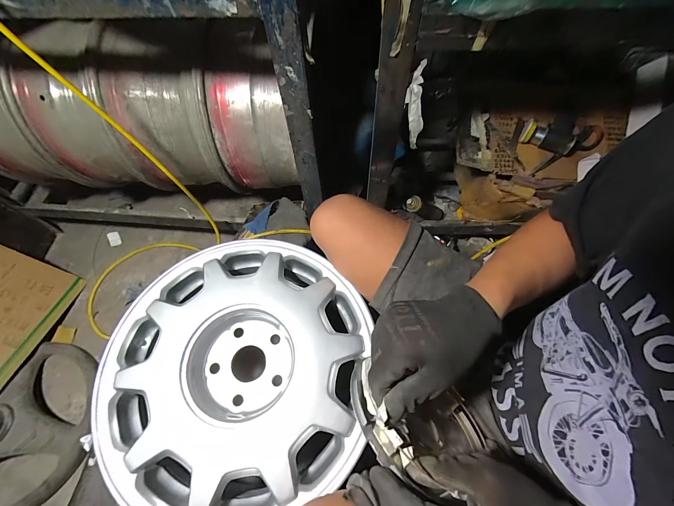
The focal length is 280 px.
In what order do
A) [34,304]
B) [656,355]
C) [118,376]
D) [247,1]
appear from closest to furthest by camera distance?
[656,355], [247,1], [118,376], [34,304]

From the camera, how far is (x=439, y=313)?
0.275 m

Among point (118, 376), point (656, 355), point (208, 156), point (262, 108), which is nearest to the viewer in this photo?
point (656, 355)

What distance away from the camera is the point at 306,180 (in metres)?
0.621

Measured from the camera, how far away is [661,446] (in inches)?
7.15

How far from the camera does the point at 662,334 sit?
184 millimetres

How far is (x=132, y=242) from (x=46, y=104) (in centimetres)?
50.8

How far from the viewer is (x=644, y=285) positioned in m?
0.199

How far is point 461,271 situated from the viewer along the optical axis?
438 millimetres

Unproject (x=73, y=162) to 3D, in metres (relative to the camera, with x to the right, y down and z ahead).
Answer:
(-0.662, -0.226, 0.711)

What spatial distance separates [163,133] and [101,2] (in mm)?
283

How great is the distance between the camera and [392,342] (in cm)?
25.4

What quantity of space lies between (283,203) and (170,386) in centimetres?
52.6

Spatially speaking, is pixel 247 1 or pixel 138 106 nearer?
pixel 247 1

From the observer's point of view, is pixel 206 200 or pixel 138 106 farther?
pixel 206 200

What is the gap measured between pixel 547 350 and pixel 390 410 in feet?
0.628

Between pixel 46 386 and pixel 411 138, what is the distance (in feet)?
3.964

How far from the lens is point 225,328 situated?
0.498 meters

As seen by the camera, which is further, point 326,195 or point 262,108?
point 326,195

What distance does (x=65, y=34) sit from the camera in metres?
0.555

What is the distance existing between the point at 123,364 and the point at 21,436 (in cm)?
56.7

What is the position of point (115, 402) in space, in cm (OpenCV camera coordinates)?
(-33.6, 22.6, 42.8)

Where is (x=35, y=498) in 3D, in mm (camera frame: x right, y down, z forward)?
(-713, 581, 670)
